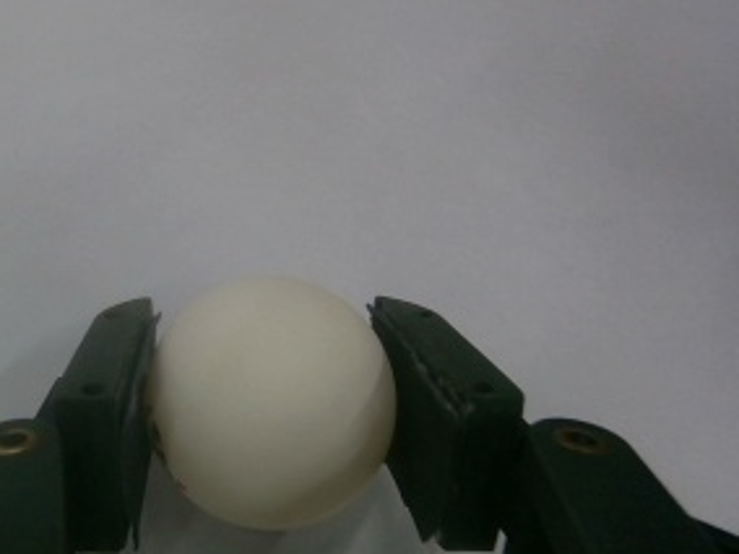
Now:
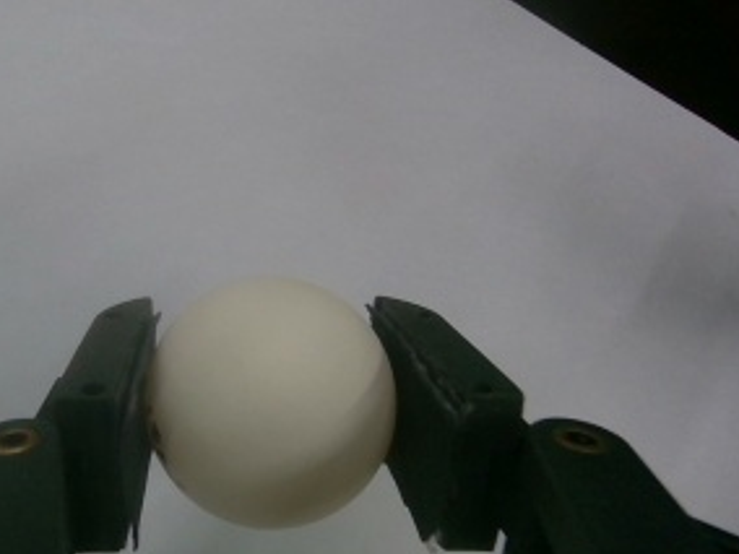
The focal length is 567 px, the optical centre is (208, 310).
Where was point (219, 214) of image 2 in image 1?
[19, 210]
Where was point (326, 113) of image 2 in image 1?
[206, 31]
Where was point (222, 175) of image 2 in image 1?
[28, 146]
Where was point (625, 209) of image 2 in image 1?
[679, 103]
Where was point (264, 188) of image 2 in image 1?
[100, 156]
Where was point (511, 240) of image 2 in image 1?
[516, 176]
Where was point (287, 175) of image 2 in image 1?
[141, 129]
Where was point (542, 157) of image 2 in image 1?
[541, 49]
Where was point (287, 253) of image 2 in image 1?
[139, 258]
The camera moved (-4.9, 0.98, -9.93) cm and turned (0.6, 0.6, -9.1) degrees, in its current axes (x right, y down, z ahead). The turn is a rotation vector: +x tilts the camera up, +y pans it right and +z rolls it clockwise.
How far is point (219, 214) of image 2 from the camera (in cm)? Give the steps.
Match in image 1: (19, 210)
Lens distortion: small
Without the rotation = (19, 210) rotated by (-0.6, -0.6, 9.1) degrees = (31, 187)
Parallax in x = 31 - 219 = -188 px
Pixels from centre = 31 - 208 = -177 px
Depth = (focal length · move right - pixels from centre · move ahead) / parallax = (567 · (-4.9) - (-177) · (-9.93)) / (-188) = (-2778.3 - 1757.61) / (-188) = -4535.91 / (-188) = 24.1 cm
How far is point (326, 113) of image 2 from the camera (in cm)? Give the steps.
Match in image 1: (206, 31)
Lens distortion: small
Without the rotation = (206, 31) rotated by (-0.6, -0.6, 9.1) degrees = (244, 41)
Parallax in x = 244 - 326 = -82 px
Pixels from centre = 244 - 208 = 36 px
Depth = (focal length · move right - pixels from centre · move ahead) / parallax = (567 · (-4.9) - 36 · (-9.93)) / (-82) = (-2778.3 - (-357.48)) / (-82) = -2420.82 / (-82) = 29.5 cm
